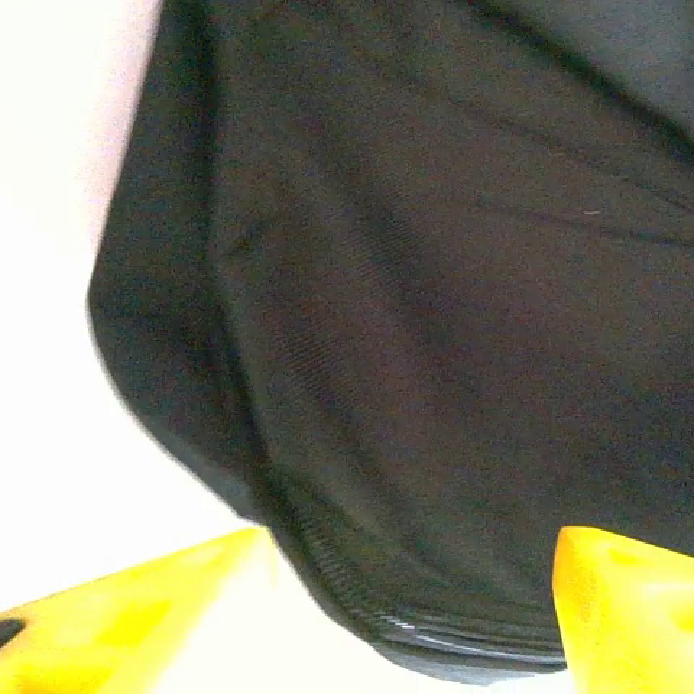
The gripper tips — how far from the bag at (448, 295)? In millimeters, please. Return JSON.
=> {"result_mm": 111}
